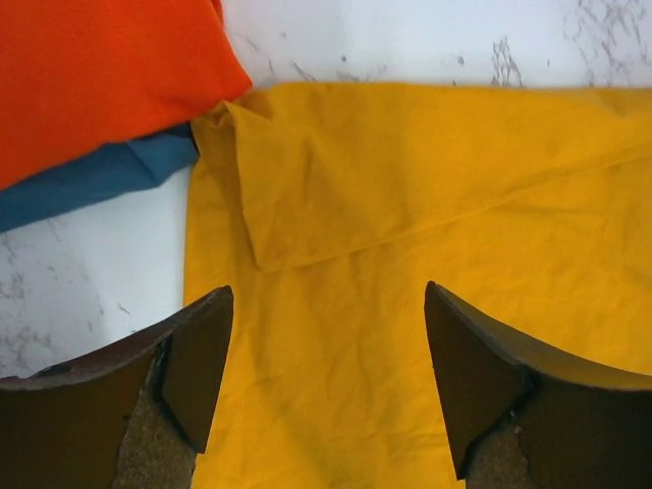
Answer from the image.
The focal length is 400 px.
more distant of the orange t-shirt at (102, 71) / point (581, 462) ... the orange t-shirt at (102, 71)
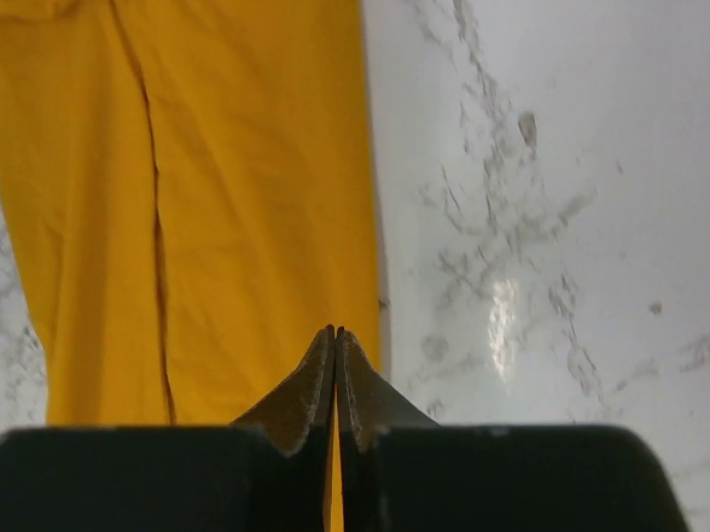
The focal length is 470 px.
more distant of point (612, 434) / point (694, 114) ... point (694, 114)
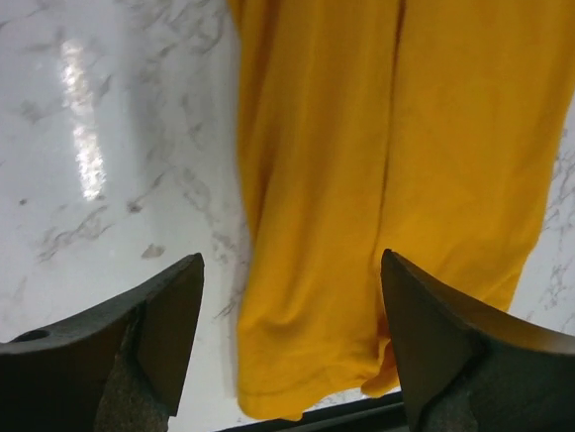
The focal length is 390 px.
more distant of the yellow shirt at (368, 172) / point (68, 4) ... the yellow shirt at (368, 172)
